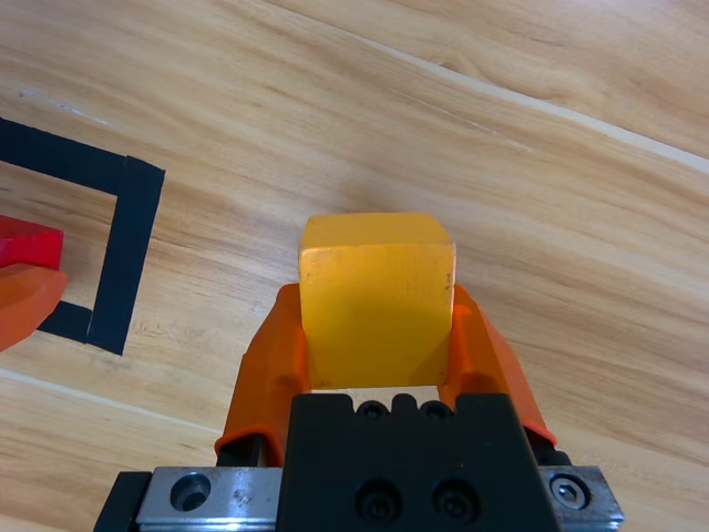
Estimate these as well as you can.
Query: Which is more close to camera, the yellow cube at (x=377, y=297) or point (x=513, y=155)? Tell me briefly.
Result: The yellow cube at (x=377, y=297) is the nearer one.
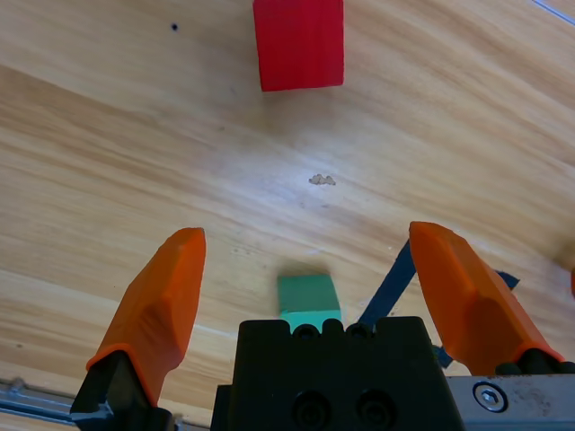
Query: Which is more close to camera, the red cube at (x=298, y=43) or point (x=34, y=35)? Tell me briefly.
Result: The red cube at (x=298, y=43) is the nearer one.
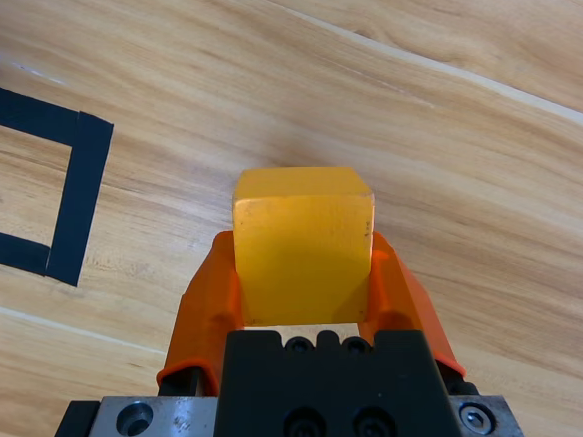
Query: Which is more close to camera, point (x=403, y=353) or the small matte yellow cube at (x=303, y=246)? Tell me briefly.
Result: Point (x=403, y=353) is the nearer one.
